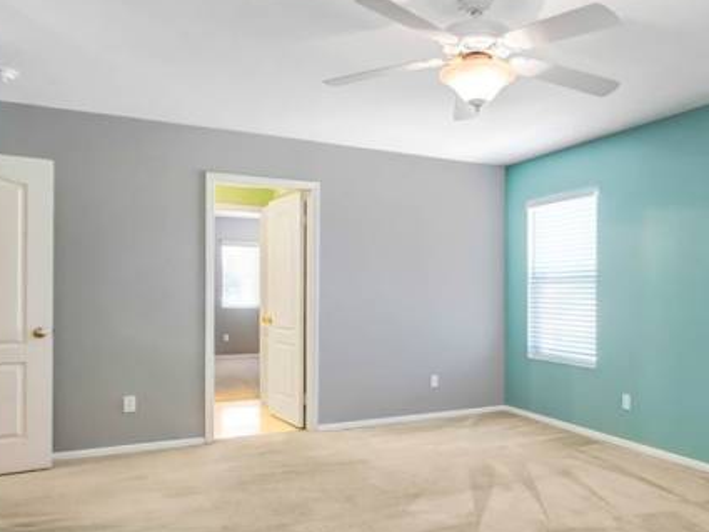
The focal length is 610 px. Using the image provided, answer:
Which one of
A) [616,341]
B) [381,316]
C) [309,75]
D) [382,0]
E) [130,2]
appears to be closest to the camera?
[382,0]

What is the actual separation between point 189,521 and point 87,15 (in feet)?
8.49

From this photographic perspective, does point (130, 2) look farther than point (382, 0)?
Yes

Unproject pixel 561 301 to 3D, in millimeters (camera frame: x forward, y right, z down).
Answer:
(5418, 1923, 324)

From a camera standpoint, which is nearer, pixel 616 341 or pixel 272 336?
pixel 616 341

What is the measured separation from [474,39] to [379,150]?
10.5 feet

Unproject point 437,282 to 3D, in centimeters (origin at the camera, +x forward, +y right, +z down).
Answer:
(595, 84, 17)

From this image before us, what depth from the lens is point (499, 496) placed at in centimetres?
349

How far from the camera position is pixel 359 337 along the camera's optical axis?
565cm

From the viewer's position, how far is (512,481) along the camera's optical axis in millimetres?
3769

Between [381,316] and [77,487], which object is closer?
[77,487]

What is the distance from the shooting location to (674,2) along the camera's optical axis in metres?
2.66

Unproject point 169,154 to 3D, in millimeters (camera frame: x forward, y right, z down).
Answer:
(5172, -1395, -851)

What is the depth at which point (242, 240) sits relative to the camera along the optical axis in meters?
11.3

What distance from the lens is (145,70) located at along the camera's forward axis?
156 inches

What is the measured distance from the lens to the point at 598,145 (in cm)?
501

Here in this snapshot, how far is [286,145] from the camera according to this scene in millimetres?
5508

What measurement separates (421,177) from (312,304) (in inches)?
63.8

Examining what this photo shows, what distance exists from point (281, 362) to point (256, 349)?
5547 millimetres

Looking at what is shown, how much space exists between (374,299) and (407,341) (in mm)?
528

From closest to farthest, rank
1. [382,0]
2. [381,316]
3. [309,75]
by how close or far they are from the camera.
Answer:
[382,0] < [309,75] < [381,316]

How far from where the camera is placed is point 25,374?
4503 millimetres

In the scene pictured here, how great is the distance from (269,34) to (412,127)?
1.85 m
